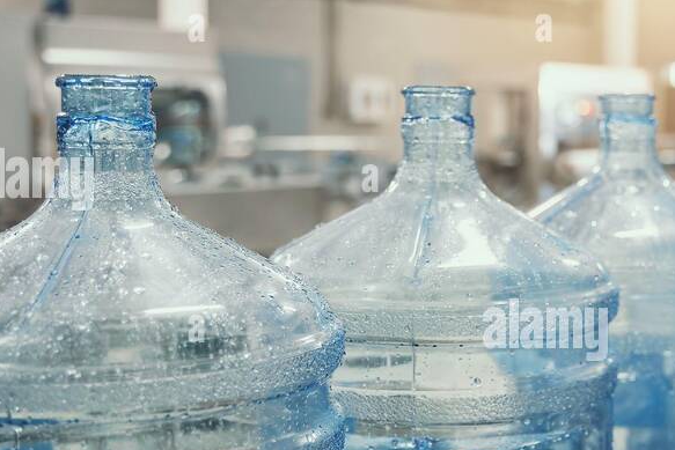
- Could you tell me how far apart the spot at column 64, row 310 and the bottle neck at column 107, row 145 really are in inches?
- 4 inches
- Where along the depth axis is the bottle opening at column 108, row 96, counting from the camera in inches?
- 43 inches
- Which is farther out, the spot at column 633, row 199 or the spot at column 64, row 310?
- the spot at column 633, row 199
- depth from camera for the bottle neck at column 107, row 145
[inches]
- 45 inches
